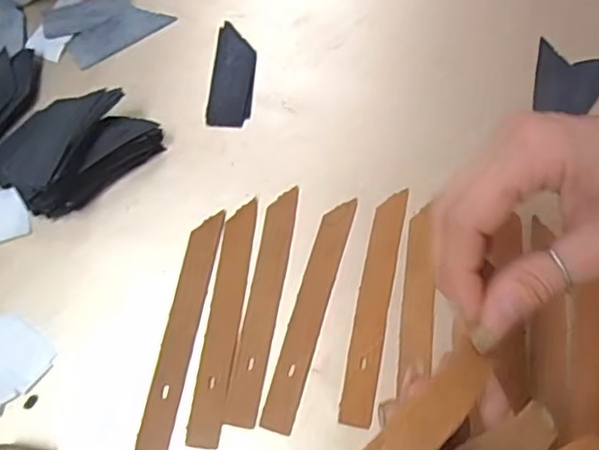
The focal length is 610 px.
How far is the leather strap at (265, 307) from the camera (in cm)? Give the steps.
Edges: (285, 192), (237, 427)
Real span ≈ 12.6 cm
Apparent span = √((285 − 237)² + (427 − 192)²) = 240 px
Distance from the camera = focal length × real span / apparent span = 610 × 12.6 / 240 = 32.0 cm
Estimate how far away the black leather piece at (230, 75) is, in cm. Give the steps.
Edges: (230, 23), (216, 128)
Real span ≈ 6.4 cm
Apparent span = √((230 − 216)² + (128 − 23)²) = 106 px
Distance from the camera = focal length × real span / apparent span = 610 × 6.4 / 106 = 36.8 cm
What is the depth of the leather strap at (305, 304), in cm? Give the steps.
Edges: (341, 204), (273, 432)
Real span ≈ 12.5 cm
Apparent span = √((341 − 273)² + (432 − 204)²) = 238 px
Distance from the camera = focal length × real span / apparent span = 610 × 12.5 / 238 = 32.0 cm
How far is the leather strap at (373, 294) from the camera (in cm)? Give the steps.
Edges: (391, 196), (353, 427)
Real span ≈ 12.3 cm
Apparent span = √((391 − 353)² + (427 − 196)²) = 234 px
Distance from the camera = focal length × real span / apparent span = 610 × 12.3 / 234 = 32.1 cm
